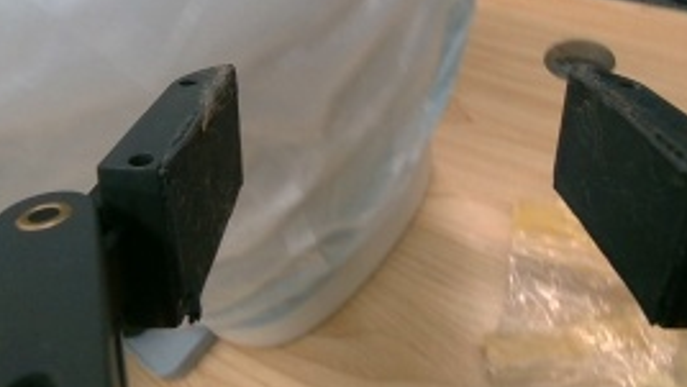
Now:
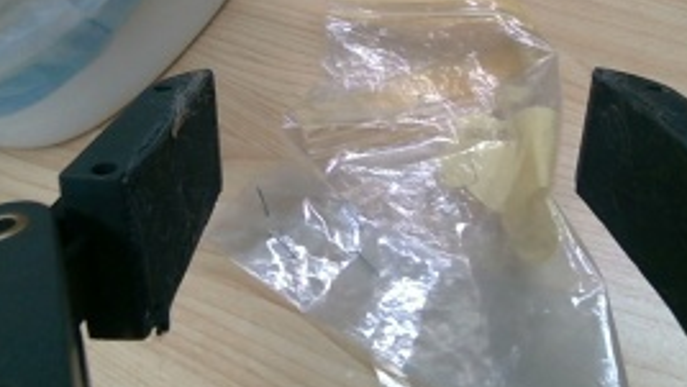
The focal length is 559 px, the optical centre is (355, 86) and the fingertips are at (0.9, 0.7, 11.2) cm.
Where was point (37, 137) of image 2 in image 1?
[264, 337]
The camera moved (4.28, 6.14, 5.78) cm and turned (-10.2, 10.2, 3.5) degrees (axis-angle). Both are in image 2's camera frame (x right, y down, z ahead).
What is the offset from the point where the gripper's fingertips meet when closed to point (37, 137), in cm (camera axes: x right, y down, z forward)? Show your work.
In image 1: (264, 337)
Lens distortion: small
Corrected for the turn = (264, 337) rotated by (10.2, -10.2, -3.5) degrees = (179, 241)
Parallax in x = 179 - 37 = 142 px
Pixels from centre = 179 - 355 = -176 px
Depth = (focal length · move right - pixels from centre · move ahead) / parallax = (559 · 4.28 - (-176) · 5.78) / 142 = (2392.52 - (-1017.28)) / 142 = 3409.8 / 142 = 24.0 cm
Right of the camera = (x - centre x) · depth / focal length = (37 - 355) · 24.0 / 559 = -13.7 cm
Down from the camera = (y - centre y) · depth / focal length = (137 - 86) · 24.0 / 559 = 2.2 cm
Offset = (right, down, depth) - fingertips = (-13.7, 2.2, 24.0) - (0.9, 0.7, 11.2) = (-14.6, 1.5, 12.8) cm
Between the fingers? no
